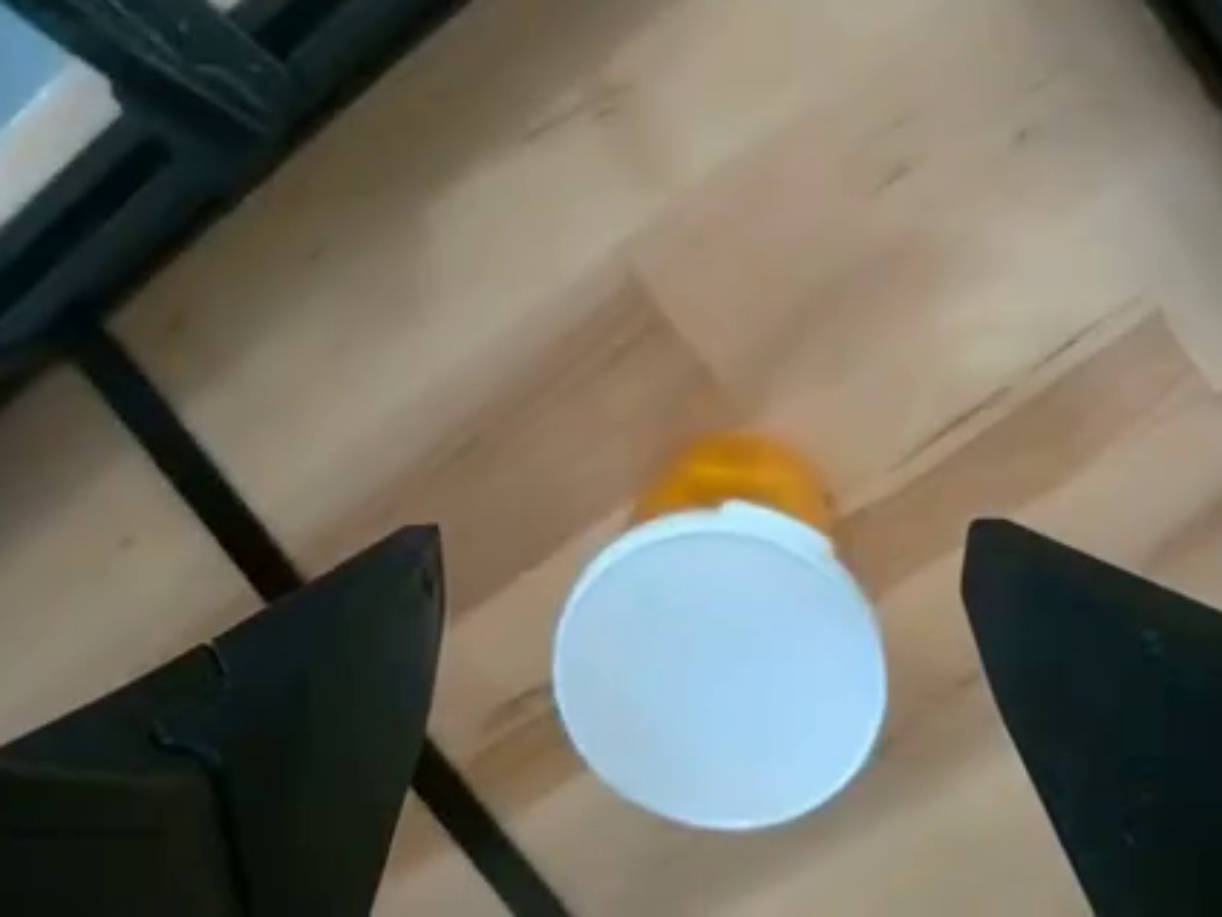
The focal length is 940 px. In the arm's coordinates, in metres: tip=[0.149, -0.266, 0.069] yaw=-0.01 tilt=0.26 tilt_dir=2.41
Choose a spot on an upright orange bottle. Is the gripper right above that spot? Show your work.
Upright orange bottle: at (724, 658)
Going straight down, the gripper lands at: (727, 519)
Gap right in the image ≈ 0.000 m
Gap up in the image ≈ -0.019 m
Image right, in the arm's axes = (cos(yaw), sin(yaw)) = (cos(-0.01), sin(-0.01)) = (1.000, -0.010)
Image up, in the arm's axes = (-sin(yaw), cos(yaw)) = (0.010, 1.000)
Move = gap right · image right + gap up · image up = 0.000 · (1.000, -0.010) + (-0.019) · (0.010, 1.000) = (0.000, -0.019) m
New position = tip + move = (0.149, -0.266) + (0.000, -0.019) = (0.149, -0.285) m
Distance to move = √(0.000² + (-0.019)²) = 0.019 m
Lined up (within 0.02 m)? 0.019 < 0.02, so yes
